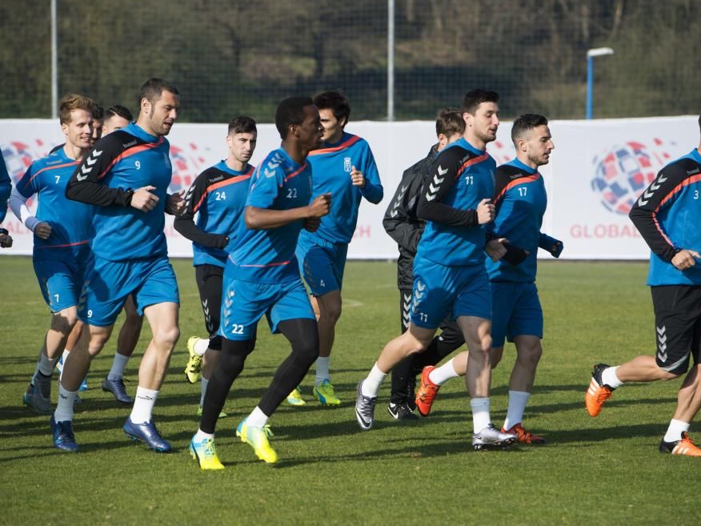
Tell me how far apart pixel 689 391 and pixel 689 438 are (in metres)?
0.75

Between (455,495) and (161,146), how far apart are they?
154 inches

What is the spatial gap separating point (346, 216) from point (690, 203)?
4602 mm

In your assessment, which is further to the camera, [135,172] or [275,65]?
[275,65]

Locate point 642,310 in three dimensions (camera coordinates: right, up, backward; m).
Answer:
(4.13, -0.67, -30.63)

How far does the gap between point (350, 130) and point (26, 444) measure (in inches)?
1130

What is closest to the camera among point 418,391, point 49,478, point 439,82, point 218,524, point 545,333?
point 218,524

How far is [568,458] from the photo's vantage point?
13.9m

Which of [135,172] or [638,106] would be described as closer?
[135,172]

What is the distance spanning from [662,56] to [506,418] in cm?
4599

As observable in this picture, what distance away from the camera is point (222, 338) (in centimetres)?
1332

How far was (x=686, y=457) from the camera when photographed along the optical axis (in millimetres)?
13814

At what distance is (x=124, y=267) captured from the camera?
1420cm

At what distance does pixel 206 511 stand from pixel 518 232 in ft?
14.6

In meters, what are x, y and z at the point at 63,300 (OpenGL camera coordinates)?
(-2.16, -0.28, -16.28)

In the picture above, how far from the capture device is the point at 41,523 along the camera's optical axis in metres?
10.9

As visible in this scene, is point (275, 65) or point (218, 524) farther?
point (275, 65)

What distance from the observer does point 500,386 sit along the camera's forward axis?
1975 centimetres

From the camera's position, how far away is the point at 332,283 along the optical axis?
17672mm

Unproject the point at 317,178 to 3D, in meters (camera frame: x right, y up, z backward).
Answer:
(-0.28, 0.71, -18.19)

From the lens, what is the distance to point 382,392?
63.4ft

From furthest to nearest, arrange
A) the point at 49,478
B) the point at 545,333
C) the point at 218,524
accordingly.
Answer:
the point at 545,333
the point at 49,478
the point at 218,524

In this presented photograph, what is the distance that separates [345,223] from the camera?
712 inches
